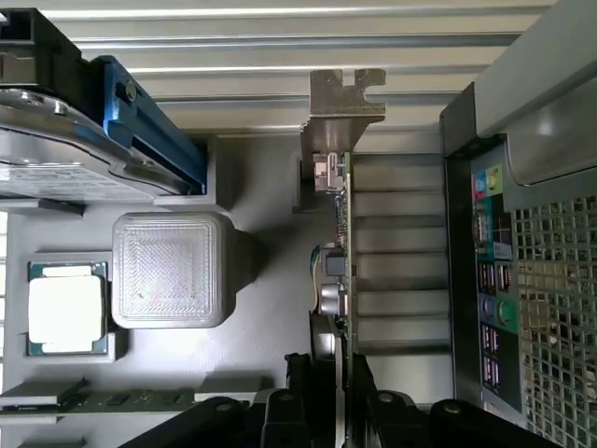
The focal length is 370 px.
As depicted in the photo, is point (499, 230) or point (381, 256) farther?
point (381, 256)

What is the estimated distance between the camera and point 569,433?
5.69 inches

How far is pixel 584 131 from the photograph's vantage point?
13.2cm

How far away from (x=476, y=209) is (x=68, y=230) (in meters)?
0.248

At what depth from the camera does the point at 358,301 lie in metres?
0.233

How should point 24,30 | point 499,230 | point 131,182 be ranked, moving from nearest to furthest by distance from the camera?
point 24,30, point 131,182, point 499,230

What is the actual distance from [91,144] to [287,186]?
0.136 meters

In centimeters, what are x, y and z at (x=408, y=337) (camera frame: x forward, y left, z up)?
(23.1, -7.0, -6.9)

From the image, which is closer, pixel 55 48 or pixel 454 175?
pixel 55 48

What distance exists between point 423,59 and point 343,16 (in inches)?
2.38

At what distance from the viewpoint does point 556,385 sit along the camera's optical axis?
151 millimetres

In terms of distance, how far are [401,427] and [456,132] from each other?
172mm

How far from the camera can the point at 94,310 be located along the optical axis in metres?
0.211

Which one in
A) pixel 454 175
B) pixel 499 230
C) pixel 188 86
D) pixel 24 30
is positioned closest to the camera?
pixel 24 30

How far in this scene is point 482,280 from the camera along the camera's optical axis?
20.8 cm

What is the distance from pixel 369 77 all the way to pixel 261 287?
0.155 meters

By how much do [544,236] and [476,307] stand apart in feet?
0.235

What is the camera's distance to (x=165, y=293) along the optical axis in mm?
87

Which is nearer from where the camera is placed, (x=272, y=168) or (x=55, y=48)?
(x=55, y=48)

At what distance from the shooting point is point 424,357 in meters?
0.230

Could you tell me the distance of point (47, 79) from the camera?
0.084 meters

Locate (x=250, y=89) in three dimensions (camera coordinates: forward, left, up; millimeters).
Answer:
(240, 31, 91)

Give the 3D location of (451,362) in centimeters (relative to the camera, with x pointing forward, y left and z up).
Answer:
(22.4, -9.4, -8.2)
